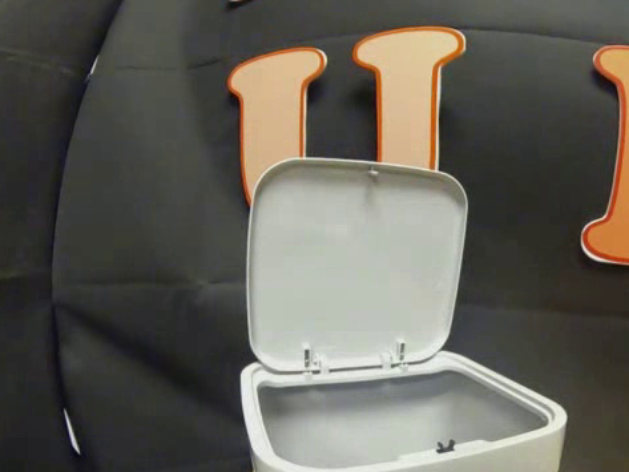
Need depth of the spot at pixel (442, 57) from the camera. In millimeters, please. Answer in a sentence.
The distance from the camera to the spot at pixel (442, 57) is 461 mm.
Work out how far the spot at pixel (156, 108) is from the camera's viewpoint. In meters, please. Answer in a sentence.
The z-distance from the camera to the spot at pixel (156, 108) is 0.643 m.
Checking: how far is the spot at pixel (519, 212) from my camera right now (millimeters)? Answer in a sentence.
In camera coordinates, the spot at pixel (519, 212) has a depth of 467 mm.
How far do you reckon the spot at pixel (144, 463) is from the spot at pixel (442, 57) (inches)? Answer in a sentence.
The distance separating the spot at pixel (144, 463) and the spot at pixel (442, 57) is roughly 34.6 in.
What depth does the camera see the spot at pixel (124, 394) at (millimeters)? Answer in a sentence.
The estimated depth of the spot at pixel (124, 394) from the camera is 659 mm.
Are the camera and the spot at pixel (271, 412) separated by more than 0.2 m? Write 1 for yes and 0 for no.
1
